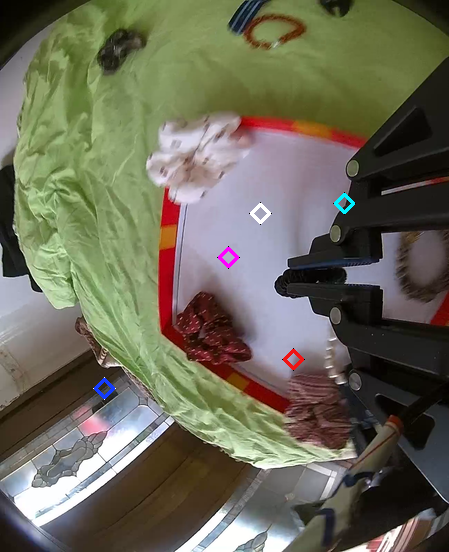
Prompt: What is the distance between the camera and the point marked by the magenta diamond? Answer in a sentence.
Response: From the look of it, the point marked by the magenta diamond is 8.0 inches from the camera.

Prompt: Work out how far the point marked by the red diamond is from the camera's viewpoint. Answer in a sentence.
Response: The z-distance from the camera to the point marked by the red diamond is 7.9 inches.

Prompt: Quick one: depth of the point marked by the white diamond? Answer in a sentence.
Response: Seen from the camera, the point marked by the white diamond lies at a depth of 6.7 inches.

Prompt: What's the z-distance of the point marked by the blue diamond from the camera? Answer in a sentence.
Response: In this image, the depth of the point marked by the blue diamond is roughly 30.9 inches.

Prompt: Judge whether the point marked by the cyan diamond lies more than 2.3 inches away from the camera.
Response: Yes

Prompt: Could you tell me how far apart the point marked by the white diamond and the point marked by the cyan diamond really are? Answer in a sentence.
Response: The straight-line distance between the point marked by the white diamond and the point marked by the cyan diamond is 2.7 inches.

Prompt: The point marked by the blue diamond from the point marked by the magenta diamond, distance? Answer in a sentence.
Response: The actual distance between the point marked by the blue diamond and the point marked by the magenta diamond is close to 40.6 inches.

